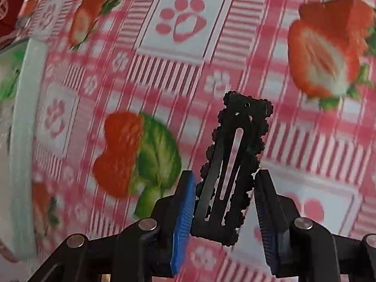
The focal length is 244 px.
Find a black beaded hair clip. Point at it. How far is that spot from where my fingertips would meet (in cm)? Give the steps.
Where the fingertips would meet: at (225, 184), depth ≈ 12.9 cm
Black beaded hair clip: at (232, 163), depth ≈ 12.3 cm
Forward = object depth - fingertip depth = 12.3 - 12.9 = -0.6 cm
Right of the fingertips ≈ 0.4 cm
Down from the fingertips ≈ -1.3 cm
Straight-line distance = √(forward² + right² + down²) = √((-0.6)² + 0.4² + (-1.3)²) = 1.5 cm
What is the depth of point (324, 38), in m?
0.150
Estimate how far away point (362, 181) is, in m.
0.130
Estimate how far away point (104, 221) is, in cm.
18.4
